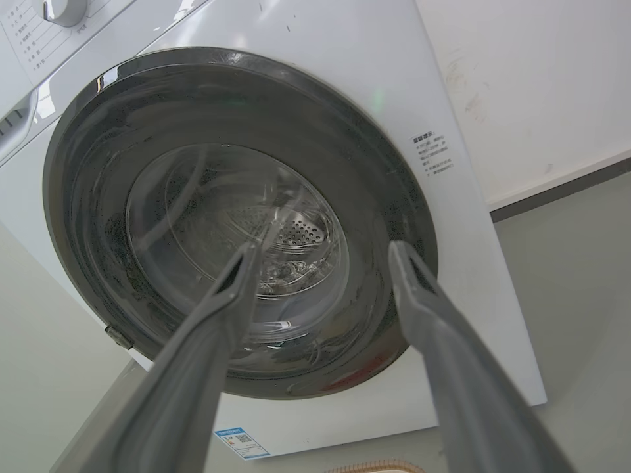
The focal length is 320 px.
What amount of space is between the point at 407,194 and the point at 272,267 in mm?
264

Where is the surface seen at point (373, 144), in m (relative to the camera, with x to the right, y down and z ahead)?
(0.051, -0.082, 0.286)

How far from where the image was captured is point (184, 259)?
0.500 meters

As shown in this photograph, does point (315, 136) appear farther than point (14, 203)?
No

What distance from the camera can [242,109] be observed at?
0.315 m

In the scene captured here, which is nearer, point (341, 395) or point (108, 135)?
point (108, 135)

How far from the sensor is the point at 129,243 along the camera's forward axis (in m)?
0.451

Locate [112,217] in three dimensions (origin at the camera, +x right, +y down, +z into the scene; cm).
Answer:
(-26.7, -2.5, 42.5)

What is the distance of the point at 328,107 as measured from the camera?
28.4 cm

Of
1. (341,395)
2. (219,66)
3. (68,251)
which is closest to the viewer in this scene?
(219,66)

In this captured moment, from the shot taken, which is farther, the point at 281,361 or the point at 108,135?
the point at 281,361

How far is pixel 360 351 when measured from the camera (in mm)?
447

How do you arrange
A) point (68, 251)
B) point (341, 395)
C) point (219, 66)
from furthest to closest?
1. point (341, 395)
2. point (68, 251)
3. point (219, 66)

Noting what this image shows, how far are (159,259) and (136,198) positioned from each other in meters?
0.101

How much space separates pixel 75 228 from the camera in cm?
41.2

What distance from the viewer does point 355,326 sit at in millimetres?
437

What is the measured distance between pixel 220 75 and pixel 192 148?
0.382 feet

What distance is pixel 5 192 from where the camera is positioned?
0.431 m

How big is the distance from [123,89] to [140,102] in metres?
0.019

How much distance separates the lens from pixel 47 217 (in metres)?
0.403

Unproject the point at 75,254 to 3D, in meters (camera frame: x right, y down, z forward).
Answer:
(-0.313, 0.024, 0.421)

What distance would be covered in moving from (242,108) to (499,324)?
0.401 metres

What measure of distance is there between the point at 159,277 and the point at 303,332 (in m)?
0.231
